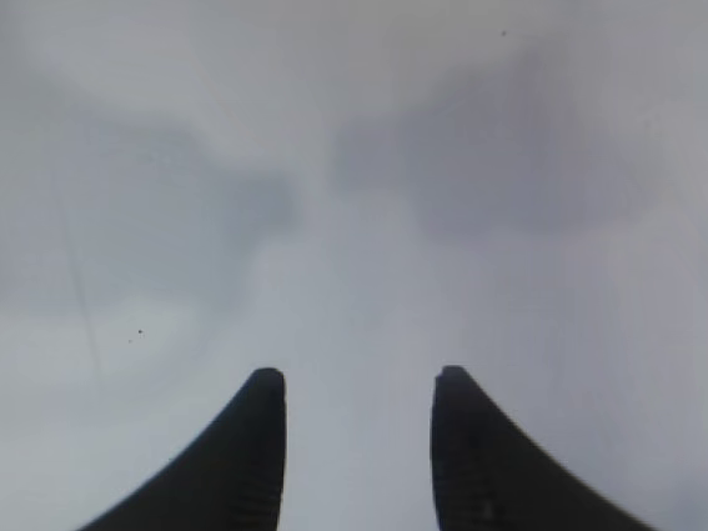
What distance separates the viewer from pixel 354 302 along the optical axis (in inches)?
8.69

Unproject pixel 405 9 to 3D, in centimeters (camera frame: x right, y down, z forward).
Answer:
(1.8, -8.9, 21.2)

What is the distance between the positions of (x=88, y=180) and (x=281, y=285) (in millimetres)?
73

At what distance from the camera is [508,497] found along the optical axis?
0.08 meters

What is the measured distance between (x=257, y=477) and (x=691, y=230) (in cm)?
20.9

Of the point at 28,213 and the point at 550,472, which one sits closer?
the point at 550,472

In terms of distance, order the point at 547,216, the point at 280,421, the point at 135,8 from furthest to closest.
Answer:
the point at 547,216 > the point at 135,8 > the point at 280,421

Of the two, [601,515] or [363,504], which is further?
[363,504]

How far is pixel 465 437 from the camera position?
94 mm

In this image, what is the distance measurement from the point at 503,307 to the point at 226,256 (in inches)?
4.06

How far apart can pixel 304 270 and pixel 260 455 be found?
5.04 inches

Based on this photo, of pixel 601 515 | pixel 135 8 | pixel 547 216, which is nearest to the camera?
pixel 601 515

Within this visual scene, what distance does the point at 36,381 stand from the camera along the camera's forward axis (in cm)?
20.6

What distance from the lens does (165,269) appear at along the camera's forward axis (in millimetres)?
209

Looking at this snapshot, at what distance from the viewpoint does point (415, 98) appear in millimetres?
216

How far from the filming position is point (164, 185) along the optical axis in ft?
0.68

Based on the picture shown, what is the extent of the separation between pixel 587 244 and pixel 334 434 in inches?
4.62

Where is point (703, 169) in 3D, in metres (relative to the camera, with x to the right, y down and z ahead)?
(0.132, -0.037, 0.235)

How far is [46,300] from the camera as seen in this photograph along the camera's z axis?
0.669ft

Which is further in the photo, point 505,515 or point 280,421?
point 280,421

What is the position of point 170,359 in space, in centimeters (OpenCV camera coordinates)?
(-6.3, 3.2, 21.3)

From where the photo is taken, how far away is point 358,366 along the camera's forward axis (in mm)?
224

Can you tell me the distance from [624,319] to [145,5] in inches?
8.04
